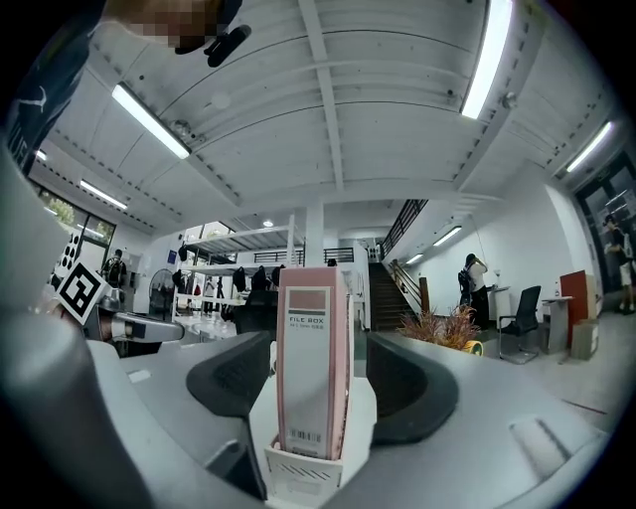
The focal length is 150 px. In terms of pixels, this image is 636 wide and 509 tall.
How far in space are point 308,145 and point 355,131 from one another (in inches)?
23.76

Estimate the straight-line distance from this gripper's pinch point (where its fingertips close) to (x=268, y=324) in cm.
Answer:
118.2

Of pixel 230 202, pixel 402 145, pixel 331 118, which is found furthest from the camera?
pixel 230 202

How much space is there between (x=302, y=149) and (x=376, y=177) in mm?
1190

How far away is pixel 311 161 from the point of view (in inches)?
75.33

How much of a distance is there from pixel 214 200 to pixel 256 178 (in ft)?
3.92

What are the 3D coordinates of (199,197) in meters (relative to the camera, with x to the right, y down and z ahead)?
(-2.372, -1.235, 2.451)

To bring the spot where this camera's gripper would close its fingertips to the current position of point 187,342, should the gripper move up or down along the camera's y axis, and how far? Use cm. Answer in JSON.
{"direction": "down", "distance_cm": 155.5}

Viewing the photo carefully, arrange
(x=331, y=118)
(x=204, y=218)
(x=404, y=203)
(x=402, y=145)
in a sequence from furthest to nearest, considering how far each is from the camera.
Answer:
(x=404, y=203), (x=204, y=218), (x=402, y=145), (x=331, y=118)

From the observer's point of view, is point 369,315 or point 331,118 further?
point 369,315

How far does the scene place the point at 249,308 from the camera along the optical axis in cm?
111.2

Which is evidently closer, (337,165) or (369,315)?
(337,165)

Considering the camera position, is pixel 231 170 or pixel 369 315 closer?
pixel 231 170

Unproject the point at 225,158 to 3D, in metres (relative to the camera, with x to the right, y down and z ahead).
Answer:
(-1.321, -1.437, 1.727)

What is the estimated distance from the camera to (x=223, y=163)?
1.80 m

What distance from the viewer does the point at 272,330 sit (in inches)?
43.76

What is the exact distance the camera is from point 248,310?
1.10 metres

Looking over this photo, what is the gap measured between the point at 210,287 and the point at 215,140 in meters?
5.62

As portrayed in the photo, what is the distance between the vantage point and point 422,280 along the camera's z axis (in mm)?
3226

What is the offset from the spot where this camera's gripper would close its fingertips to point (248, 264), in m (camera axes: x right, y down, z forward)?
(-0.784, 0.020, 1.550)

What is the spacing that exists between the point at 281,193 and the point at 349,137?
4.700 feet

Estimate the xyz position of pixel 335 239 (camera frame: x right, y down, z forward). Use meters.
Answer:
(0.871, -0.939, 7.150)

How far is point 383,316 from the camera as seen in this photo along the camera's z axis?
11.403 ft

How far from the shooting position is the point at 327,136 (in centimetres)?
152.7

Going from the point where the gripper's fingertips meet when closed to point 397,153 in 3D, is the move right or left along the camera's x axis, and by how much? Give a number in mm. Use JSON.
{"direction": "right", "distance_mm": 1076}

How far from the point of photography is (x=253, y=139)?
1.51 meters

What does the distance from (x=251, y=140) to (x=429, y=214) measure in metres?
3.67
